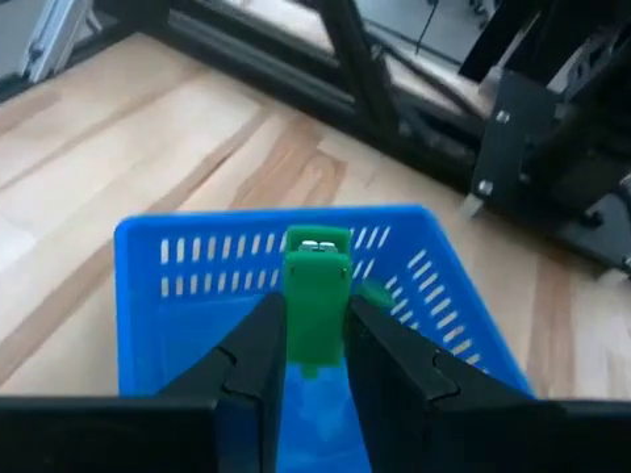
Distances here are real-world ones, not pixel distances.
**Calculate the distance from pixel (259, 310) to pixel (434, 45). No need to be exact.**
About 274 cm apart.

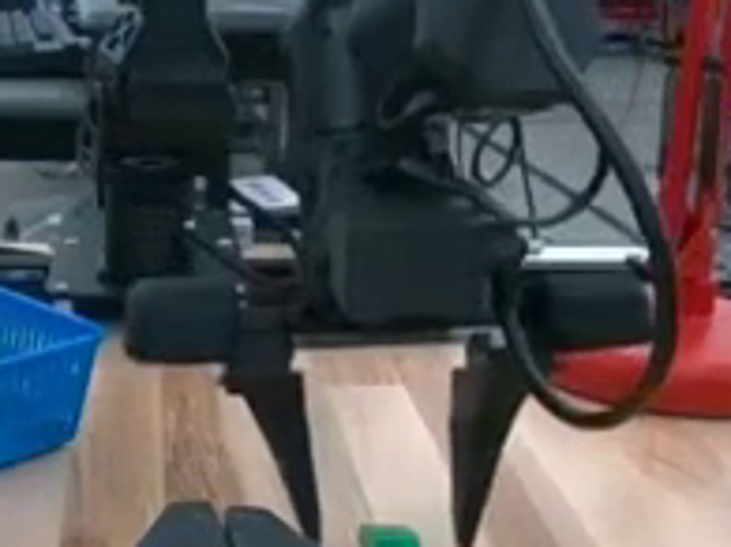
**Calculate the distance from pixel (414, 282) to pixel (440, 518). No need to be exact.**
About 16 cm apart.

